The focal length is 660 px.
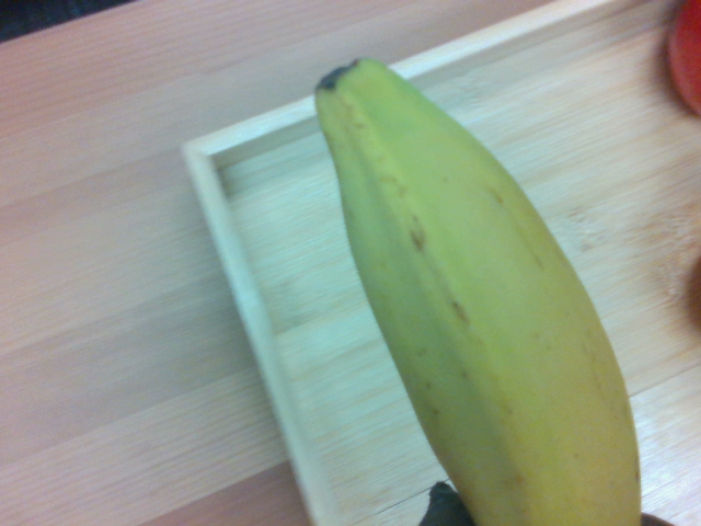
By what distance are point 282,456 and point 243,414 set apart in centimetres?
2.6

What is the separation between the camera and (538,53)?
32.8 centimetres

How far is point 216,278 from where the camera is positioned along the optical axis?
0.317 metres

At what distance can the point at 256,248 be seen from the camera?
308 millimetres

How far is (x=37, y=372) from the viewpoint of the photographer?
0.303m

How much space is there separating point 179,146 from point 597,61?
0.211 meters

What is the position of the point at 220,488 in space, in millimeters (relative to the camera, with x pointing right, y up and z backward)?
(-60, -106, -305)

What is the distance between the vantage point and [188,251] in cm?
31.9

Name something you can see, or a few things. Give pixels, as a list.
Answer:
- tray [236,252]
- banana [482,328]

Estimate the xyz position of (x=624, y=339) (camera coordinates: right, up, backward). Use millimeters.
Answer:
(126, -38, -309)

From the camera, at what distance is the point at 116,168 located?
327 mm

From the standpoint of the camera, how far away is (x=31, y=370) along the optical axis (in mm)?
303

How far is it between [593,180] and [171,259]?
8.07 inches

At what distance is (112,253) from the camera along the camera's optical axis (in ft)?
1.037

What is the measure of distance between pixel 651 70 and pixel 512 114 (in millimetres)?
75
